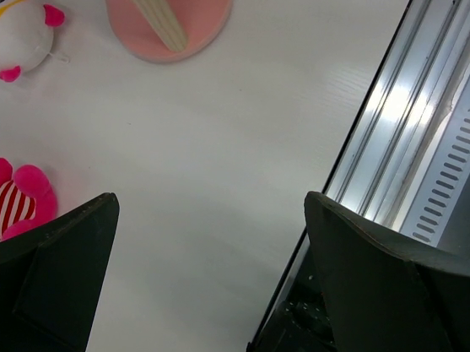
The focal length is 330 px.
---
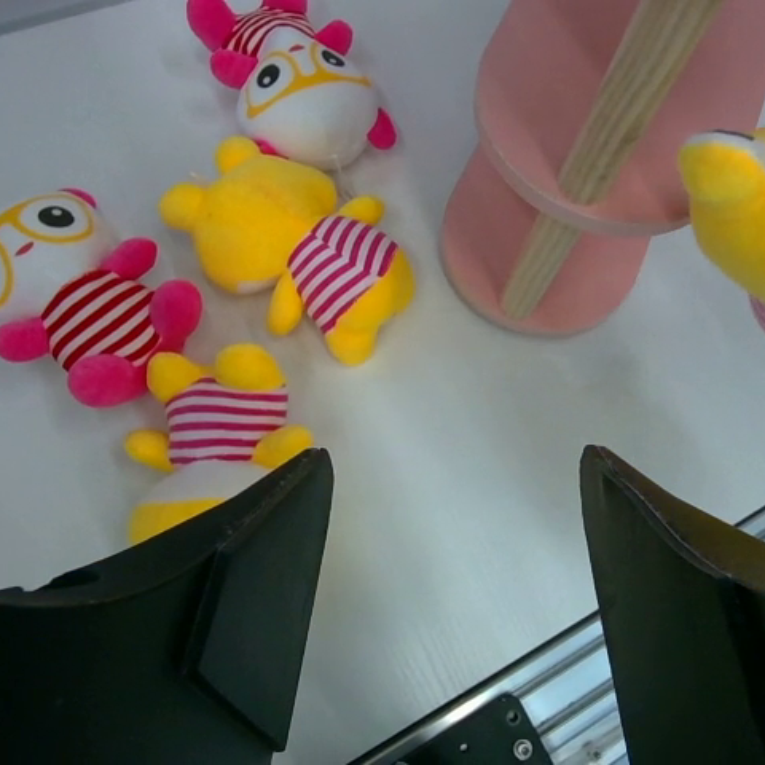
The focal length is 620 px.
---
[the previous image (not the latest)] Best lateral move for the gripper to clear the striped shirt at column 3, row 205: right.
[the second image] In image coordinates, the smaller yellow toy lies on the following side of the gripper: left.
